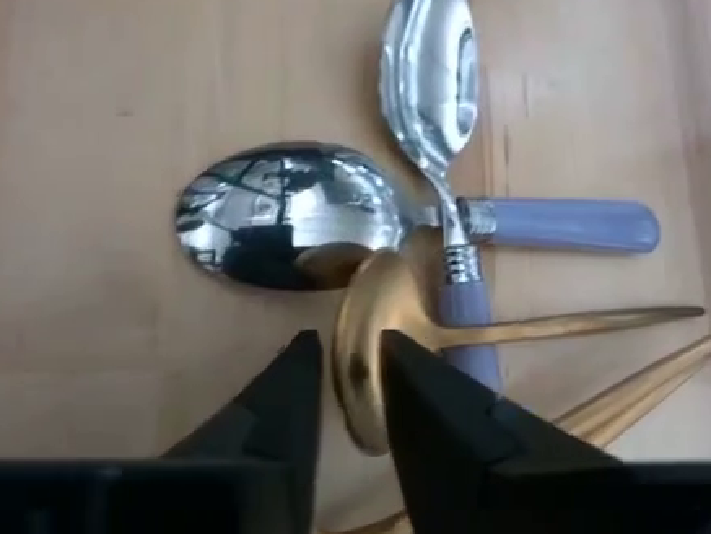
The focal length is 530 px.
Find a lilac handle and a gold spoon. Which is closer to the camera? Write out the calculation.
Lilac handle: at (558, 223), depth ≈ 15.5 cm
Gold spoon: at (381, 306), depth ≈ 10.6 cm
Comparison: 10.6 < 15.5
Answer: gold spoon
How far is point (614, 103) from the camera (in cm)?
19.5
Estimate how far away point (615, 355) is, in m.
0.170
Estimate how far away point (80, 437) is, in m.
0.095
